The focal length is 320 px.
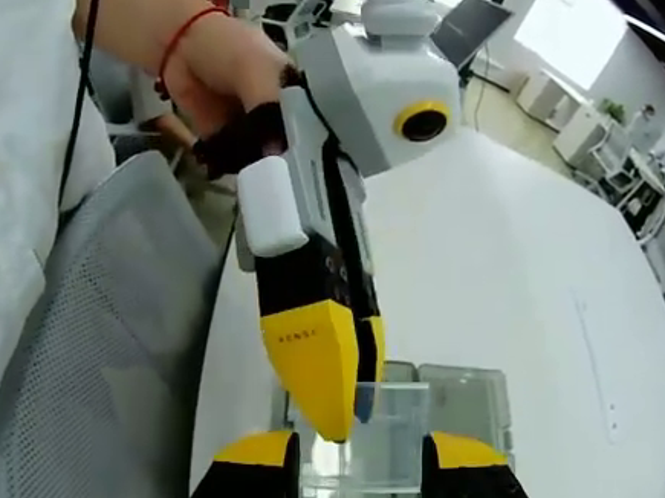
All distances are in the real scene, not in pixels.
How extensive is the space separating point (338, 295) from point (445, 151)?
2.000ft

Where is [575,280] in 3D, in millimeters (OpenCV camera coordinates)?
(464, 45, 492)

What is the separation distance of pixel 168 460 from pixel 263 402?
10.9cm

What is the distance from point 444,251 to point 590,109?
152.44 inches

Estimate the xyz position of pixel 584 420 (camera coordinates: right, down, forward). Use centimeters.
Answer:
(36.2, 23.7, 31.0)

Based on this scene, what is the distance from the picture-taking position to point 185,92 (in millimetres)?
148

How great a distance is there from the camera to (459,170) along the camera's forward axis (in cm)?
59.6

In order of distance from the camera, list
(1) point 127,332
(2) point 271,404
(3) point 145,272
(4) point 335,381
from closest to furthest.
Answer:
(4) point 335,381 < (1) point 127,332 < (3) point 145,272 < (2) point 271,404

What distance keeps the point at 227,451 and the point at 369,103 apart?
0.456ft

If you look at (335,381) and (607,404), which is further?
(607,404)

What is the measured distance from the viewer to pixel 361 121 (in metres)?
0.137

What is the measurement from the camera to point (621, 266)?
0.599 m

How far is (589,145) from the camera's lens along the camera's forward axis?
8.691 ft

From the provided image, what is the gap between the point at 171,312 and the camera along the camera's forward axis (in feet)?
0.900

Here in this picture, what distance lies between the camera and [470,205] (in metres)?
0.529

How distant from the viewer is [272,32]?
1800 mm

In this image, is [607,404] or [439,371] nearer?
[439,371]

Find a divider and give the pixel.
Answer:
(399, 430)
